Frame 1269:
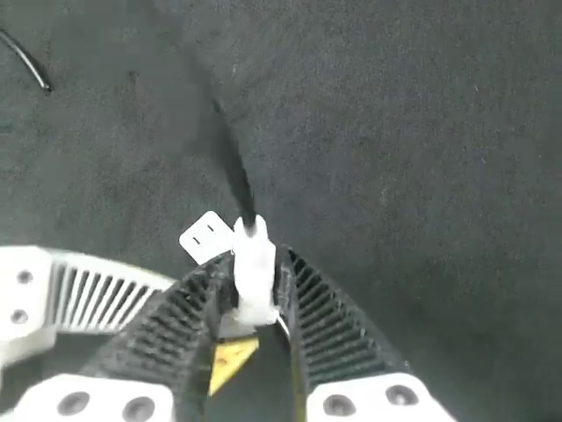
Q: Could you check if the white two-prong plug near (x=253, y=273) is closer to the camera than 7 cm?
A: no
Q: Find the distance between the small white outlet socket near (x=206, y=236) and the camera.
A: around 27.0 cm
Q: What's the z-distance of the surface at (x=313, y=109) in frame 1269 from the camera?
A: around 28.9 cm
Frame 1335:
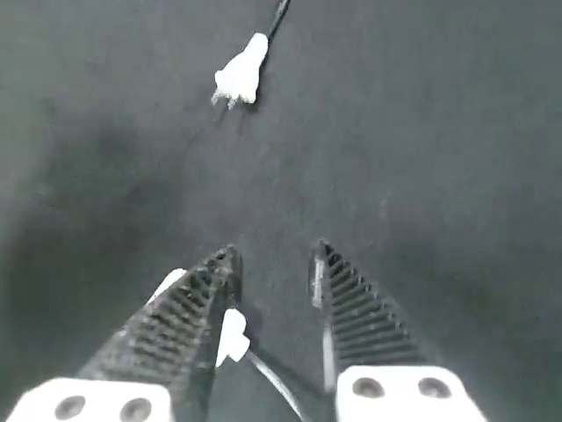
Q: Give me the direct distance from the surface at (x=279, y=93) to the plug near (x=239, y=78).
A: around 2.6 cm
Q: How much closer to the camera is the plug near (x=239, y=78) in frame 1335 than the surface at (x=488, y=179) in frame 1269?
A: 5.1 cm
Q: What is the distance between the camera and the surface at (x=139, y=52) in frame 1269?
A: around 28.8 cm
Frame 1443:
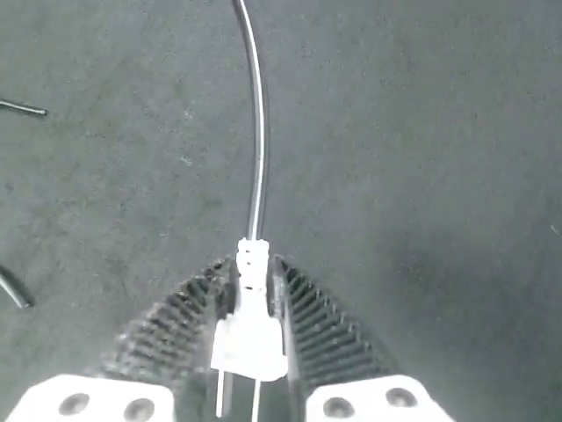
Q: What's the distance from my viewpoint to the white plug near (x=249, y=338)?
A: around 11.6 cm
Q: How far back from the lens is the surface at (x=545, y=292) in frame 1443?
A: around 23.1 cm
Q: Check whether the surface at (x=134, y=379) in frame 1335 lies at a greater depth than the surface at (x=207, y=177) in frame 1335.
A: no
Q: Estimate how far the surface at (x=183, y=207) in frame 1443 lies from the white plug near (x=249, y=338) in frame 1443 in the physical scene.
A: around 14.4 cm
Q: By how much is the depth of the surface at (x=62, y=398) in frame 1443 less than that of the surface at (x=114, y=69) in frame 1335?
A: 17.6 cm
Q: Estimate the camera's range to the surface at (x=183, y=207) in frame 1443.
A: around 24.6 cm
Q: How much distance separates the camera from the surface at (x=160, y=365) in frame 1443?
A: around 8.3 cm
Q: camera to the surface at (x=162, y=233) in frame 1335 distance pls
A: around 23.1 cm
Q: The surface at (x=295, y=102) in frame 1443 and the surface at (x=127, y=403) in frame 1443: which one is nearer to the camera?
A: the surface at (x=127, y=403) in frame 1443
